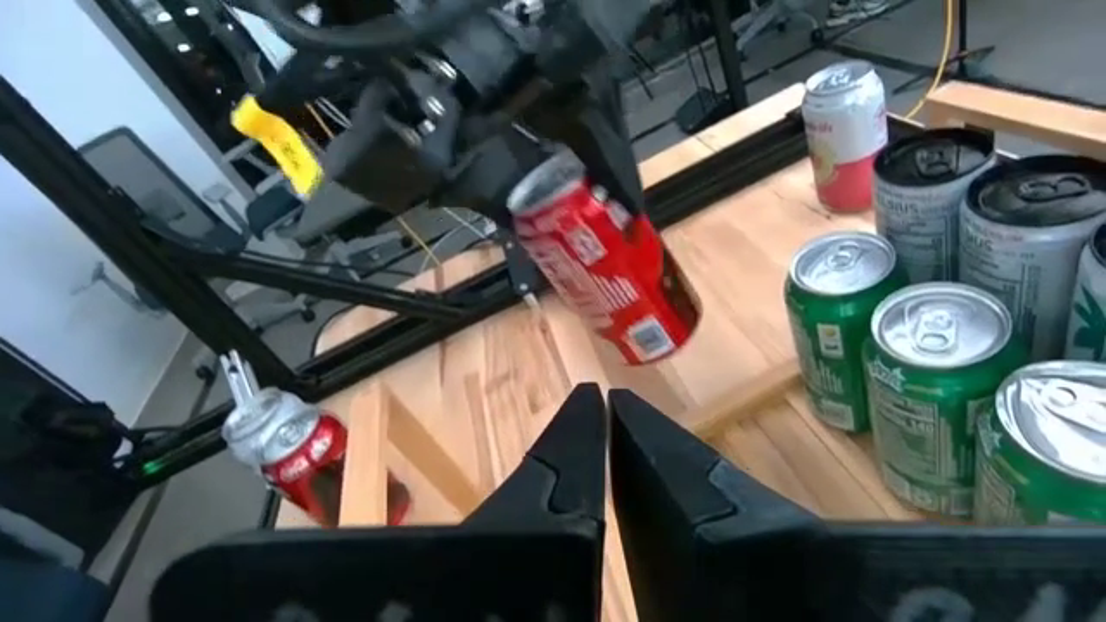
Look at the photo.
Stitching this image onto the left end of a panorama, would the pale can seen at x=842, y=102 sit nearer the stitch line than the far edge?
yes

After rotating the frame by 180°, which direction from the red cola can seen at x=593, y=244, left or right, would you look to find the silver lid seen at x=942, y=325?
left

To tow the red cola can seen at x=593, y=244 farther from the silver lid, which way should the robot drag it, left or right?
left

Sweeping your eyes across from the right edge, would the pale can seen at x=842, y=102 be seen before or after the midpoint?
before

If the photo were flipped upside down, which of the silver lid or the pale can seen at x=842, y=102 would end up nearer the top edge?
the silver lid

